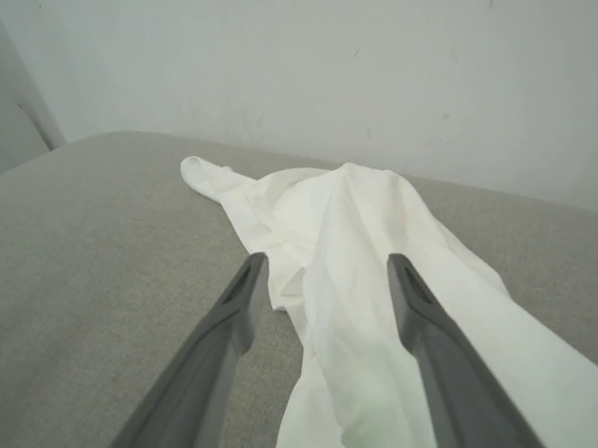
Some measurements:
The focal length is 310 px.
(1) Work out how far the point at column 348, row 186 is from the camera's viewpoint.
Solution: It's about 9.1 in away.
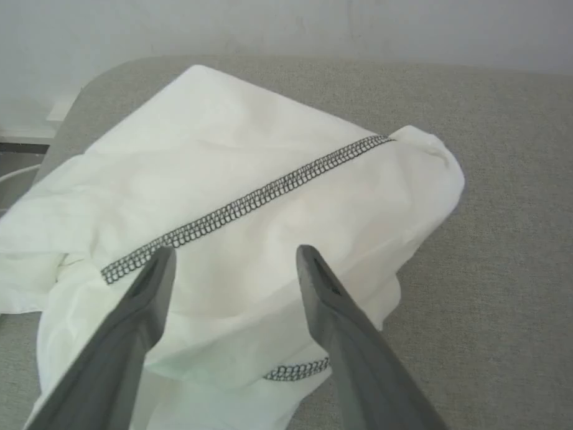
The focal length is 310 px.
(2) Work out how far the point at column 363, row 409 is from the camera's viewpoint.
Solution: It's about 2.3 in away.
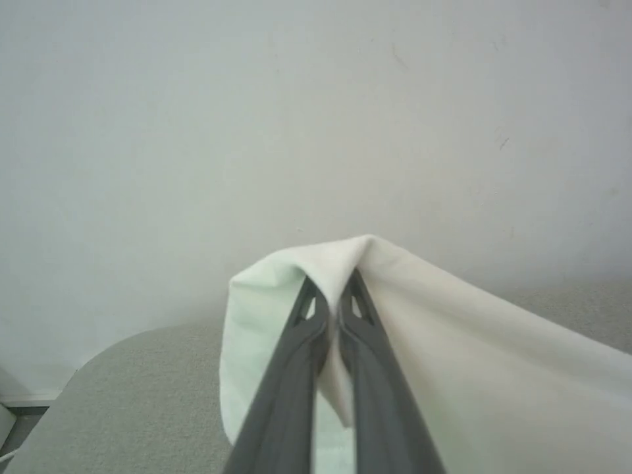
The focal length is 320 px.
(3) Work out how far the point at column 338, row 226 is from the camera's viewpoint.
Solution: It's about 17.7 in away.
